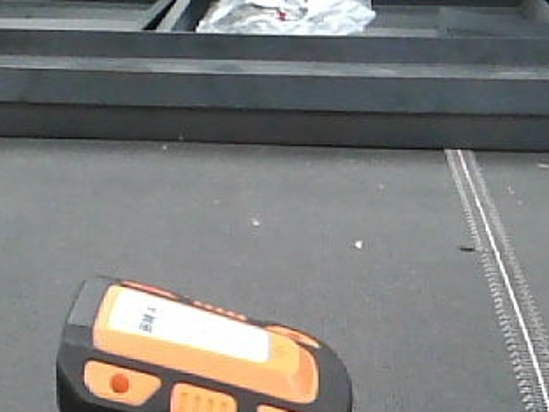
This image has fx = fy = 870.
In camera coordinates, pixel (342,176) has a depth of 0.841 m.
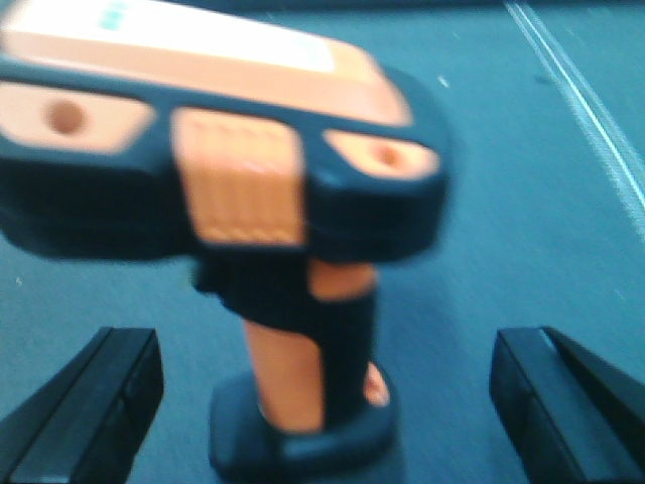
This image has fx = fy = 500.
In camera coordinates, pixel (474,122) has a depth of 0.421 m.
